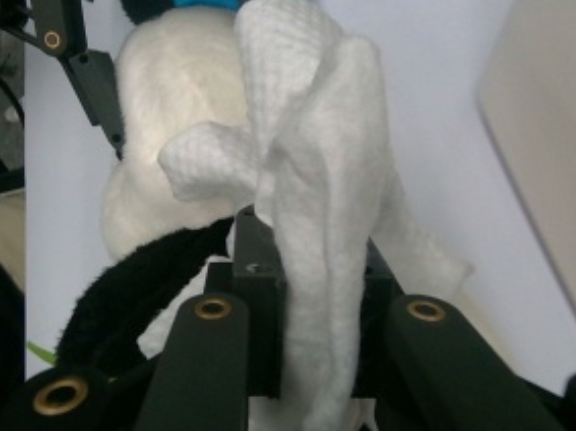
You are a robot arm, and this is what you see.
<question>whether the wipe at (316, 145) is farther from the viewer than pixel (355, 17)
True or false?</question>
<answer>False</answer>
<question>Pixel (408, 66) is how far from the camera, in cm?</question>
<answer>That's 31.2 centimetres.</answer>
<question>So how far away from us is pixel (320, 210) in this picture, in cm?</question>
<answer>Looks like 7.6 centimetres.</answer>
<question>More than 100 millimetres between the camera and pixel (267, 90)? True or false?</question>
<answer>False</answer>
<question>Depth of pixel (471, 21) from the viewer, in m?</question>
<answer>Roughly 0.324 metres.</answer>
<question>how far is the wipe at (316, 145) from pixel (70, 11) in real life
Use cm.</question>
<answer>Somewhere around 11.7 centimetres.</answer>
